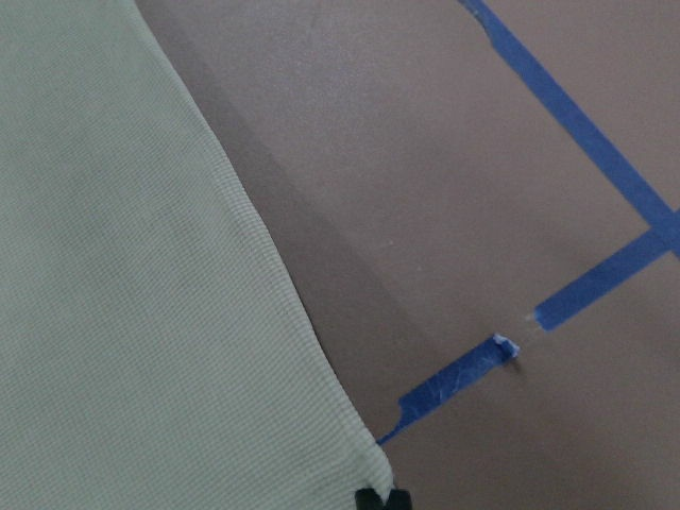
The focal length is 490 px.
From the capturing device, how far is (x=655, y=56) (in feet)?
0.64

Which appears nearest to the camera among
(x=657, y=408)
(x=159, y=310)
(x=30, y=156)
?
(x=657, y=408)

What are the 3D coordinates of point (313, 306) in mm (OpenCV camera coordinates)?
(-11, 21, 195)

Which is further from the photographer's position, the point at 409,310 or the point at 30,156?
the point at 30,156

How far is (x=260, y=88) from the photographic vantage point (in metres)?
0.22

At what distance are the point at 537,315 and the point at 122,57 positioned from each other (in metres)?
0.22

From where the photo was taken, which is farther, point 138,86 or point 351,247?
point 138,86

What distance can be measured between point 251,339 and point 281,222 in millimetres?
50

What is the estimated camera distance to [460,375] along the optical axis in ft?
0.59

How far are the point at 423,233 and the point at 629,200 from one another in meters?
0.08

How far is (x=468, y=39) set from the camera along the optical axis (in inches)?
8.25

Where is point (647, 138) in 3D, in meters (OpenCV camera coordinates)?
(0.117, -0.044, 0.188)

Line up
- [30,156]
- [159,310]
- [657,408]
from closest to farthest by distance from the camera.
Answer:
[657,408] < [159,310] < [30,156]

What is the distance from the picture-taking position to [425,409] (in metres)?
0.18

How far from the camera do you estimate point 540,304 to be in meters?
0.18

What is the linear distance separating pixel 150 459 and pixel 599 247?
18.6 centimetres

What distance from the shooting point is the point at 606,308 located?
0.18m

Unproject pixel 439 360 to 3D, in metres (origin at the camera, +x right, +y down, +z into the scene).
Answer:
(0.036, 0.040, 0.183)

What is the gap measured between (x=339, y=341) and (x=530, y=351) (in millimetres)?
70

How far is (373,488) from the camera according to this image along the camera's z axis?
0.521 feet

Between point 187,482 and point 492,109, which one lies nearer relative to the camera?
point 187,482

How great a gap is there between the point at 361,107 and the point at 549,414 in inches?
5.55

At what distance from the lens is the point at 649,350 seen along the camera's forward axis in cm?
17.2
